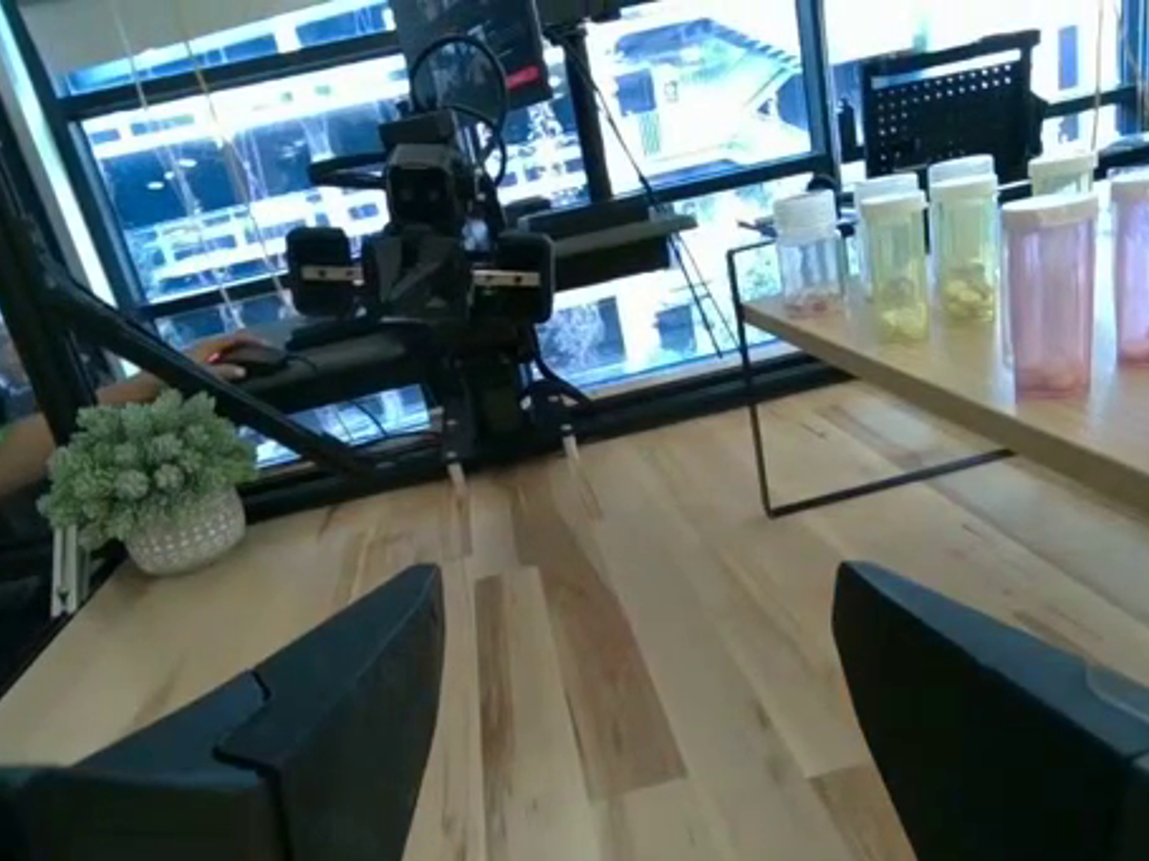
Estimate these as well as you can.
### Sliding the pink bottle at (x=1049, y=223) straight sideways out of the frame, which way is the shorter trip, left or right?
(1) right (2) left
(1)

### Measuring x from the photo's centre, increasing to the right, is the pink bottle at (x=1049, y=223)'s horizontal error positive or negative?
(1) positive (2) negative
(1)

